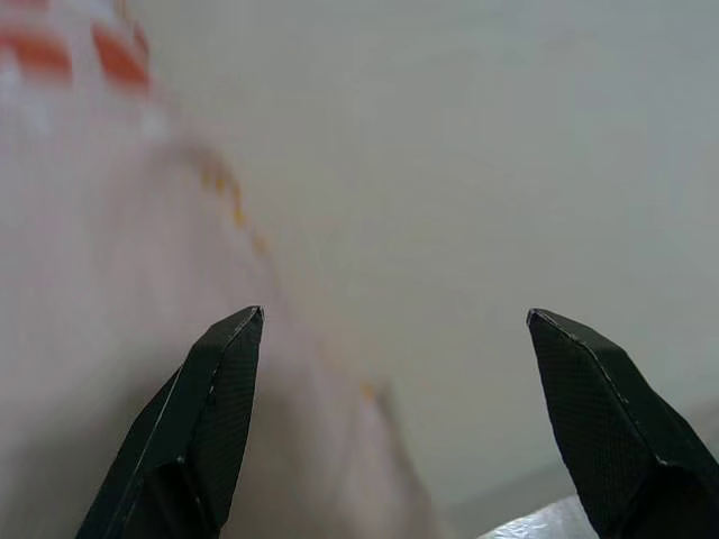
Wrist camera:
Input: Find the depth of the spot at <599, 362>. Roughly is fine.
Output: 8 centimeters
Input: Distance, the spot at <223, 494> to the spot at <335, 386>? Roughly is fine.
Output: 13 centimeters
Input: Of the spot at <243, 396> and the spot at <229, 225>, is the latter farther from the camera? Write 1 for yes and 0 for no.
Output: 1
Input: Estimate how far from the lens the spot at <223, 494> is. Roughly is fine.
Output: 8 centimeters
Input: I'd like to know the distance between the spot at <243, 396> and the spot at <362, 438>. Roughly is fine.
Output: 12 centimeters
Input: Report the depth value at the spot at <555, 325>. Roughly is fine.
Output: 10 centimeters
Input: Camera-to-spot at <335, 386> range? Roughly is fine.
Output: 21 centimeters
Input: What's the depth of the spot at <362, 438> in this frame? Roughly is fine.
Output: 20 centimeters
